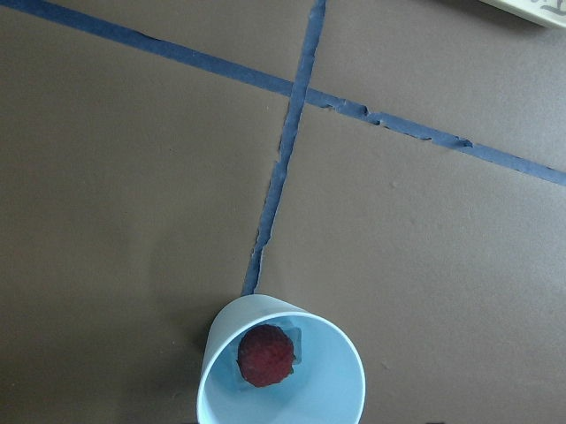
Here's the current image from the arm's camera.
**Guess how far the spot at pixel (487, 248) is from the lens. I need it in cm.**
Roughly 30.1 centimetres.

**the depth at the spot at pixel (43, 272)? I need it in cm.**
Roughly 23.4 centimetres.

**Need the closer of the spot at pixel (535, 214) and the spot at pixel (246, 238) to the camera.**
The spot at pixel (246, 238).

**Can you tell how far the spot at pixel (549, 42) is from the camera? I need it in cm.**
Roughly 30.8 centimetres.

